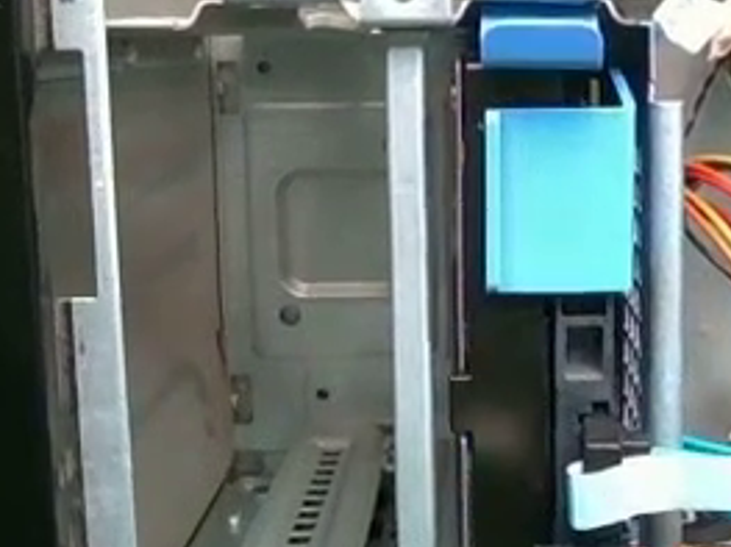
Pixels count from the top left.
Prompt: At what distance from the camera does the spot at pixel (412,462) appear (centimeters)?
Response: 16.6cm or so.

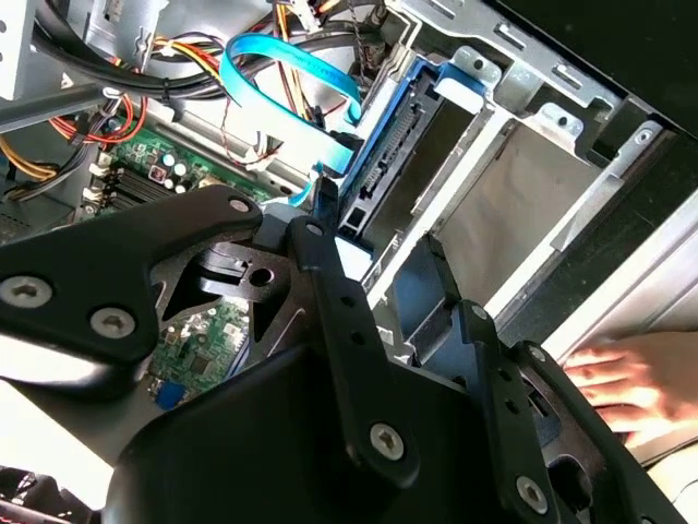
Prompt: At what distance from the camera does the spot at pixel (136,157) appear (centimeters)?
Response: 30.9cm or so.

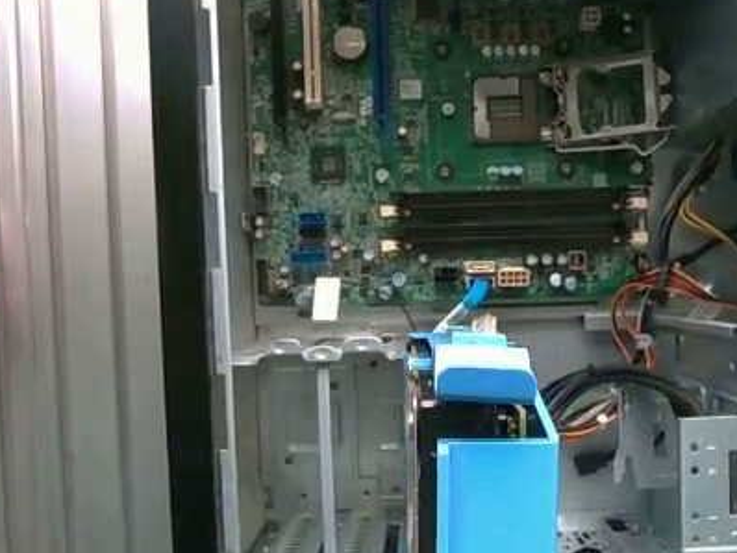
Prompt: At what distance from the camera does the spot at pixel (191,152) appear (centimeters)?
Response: 30.5cm or so.

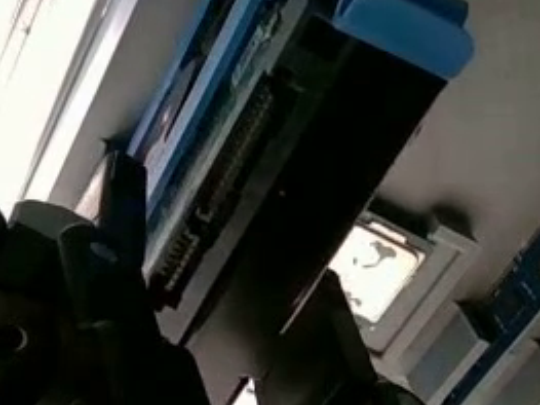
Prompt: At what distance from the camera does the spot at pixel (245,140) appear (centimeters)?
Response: 11.8cm or so.

